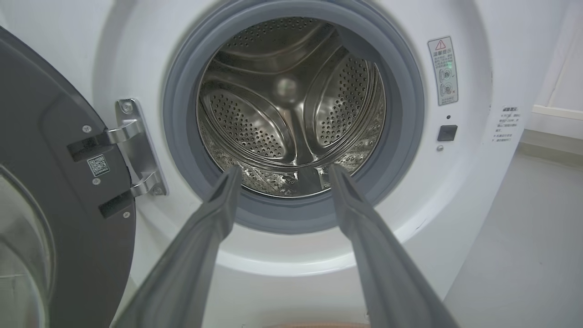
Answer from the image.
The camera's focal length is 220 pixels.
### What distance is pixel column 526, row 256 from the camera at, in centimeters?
Looks like 64.8 cm.

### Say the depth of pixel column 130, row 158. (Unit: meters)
0.305 m, roughly.

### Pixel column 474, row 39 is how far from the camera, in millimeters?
It's 242 mm away.

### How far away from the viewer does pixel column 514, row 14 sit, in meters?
Close to 0.222 m.

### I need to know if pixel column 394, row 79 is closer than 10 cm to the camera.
No

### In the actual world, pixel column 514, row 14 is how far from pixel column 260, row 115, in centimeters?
roughly 56.8 cm

